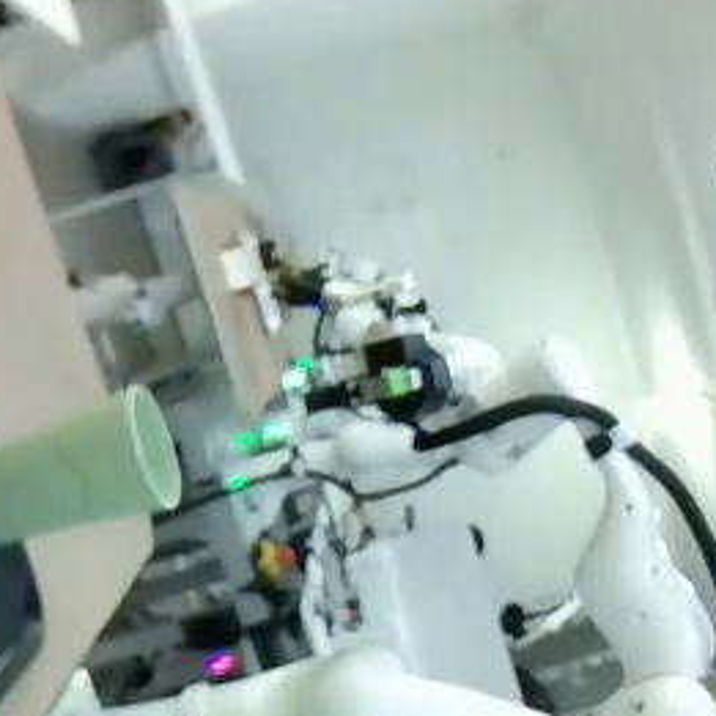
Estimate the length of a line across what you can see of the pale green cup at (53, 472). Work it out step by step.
Actual size ≈ 6.8 cm
Opposite edges: (42, 432), (68, 527)
Apparent size = √((68 - 42)² + (527 - 432)²) = 98 px
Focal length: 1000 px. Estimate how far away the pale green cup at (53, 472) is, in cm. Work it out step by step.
Distance from the camera = focal length · actual size / apparent size = 1000 · 6.8 / 98 = 69.4 cm
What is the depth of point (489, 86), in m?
4.850
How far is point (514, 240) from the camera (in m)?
5.022
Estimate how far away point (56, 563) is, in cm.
87.5
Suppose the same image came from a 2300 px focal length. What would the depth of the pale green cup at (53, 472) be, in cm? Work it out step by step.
Distance from the camera = focal length · actual size / apparent size = 2300 · 6.8 / 98 = 159.6 cm
